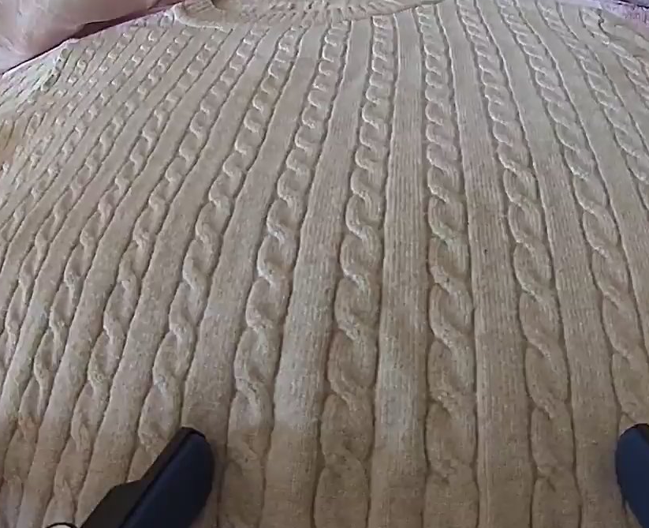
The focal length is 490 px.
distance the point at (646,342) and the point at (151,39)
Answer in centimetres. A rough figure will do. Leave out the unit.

35

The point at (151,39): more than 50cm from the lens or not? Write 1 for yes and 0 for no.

0

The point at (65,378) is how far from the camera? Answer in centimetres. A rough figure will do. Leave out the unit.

14

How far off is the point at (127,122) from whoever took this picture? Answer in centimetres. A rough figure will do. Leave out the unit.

23

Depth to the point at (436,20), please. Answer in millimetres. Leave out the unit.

267

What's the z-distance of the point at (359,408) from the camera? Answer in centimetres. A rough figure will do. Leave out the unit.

12

